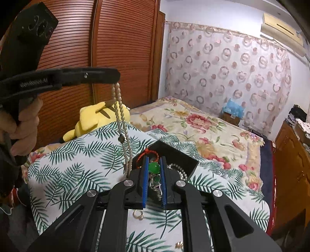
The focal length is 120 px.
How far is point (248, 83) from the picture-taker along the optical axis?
134.0 cm

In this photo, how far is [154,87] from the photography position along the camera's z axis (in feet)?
5.013

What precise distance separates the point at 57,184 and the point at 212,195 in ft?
1.202

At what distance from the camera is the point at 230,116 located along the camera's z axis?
5.045ft

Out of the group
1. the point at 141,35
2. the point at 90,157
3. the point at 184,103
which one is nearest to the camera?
the point at 90,157

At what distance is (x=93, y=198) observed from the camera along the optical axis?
0.061 m

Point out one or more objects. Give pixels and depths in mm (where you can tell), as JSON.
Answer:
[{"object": "leaf-print cloth", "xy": [73, 165], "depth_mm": 295}, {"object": "gold ring", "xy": [137, 214]}, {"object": "yellow plush toy", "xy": [100, 118], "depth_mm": 687}, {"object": "floral bedspread", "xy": [203, 126], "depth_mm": 1087}, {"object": "green-stone necklace", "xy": [154, 168]}, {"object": "open black box", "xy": [174, 153], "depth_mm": 310}]

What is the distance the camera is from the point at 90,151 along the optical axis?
0.352m

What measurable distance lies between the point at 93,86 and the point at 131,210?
91.0 cm

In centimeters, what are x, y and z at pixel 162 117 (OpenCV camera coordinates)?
(7.2, -12.9, 112.8)

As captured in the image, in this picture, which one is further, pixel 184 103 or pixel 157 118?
pixel 184 103

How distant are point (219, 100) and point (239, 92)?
390 mm

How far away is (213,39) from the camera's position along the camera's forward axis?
1342 mm

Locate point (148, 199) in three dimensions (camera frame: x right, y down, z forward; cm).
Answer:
(-1.3, 15.6, 24.2)

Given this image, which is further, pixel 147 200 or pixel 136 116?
pixel 136 116

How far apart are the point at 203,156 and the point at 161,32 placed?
83.97 inches

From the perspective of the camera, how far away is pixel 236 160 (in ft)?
2.313

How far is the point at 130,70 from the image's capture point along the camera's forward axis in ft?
3.453
